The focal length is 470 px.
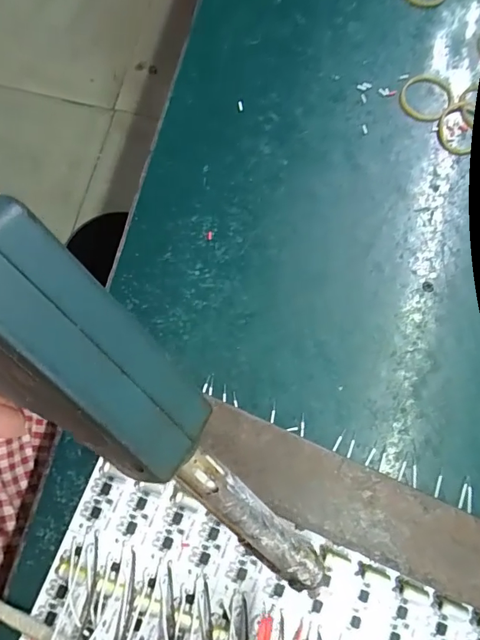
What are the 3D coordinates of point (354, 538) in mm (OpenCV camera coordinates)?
(49, 92, 199)

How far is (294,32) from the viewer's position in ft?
0.886

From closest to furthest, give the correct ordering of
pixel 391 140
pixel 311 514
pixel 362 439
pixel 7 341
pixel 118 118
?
1. pixel 7 341
2. pixel 311 514
3. pixel 362 439
4. pixel 391 140
5. pixel 118 118

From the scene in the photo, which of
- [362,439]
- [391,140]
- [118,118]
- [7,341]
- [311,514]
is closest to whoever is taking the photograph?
[7,341]

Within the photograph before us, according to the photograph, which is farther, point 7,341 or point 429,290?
point 429,290

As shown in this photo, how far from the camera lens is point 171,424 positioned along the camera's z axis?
125mm

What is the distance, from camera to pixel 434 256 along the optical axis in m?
0.242

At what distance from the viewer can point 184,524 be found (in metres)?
0.216

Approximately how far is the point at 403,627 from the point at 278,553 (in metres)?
0.094

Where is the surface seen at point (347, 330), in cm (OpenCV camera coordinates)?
(5.4, 0.5, 23.6)

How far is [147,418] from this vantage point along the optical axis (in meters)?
0.120

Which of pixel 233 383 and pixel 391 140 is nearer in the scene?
pixel 233 383

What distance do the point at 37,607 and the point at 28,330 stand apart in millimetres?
168

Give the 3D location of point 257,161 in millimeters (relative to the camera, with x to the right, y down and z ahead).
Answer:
(10, -86, 255)

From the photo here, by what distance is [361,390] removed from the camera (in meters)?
0.229

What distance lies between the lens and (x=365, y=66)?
0.264 metres

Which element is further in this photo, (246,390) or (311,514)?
(246,390)

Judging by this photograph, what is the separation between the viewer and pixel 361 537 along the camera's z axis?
0.199m

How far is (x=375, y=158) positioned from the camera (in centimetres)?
25.5

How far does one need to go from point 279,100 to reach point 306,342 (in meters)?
0.137

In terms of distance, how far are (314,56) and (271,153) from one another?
0.065 meters

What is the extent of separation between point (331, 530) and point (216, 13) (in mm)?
282

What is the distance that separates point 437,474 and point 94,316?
0.600ft
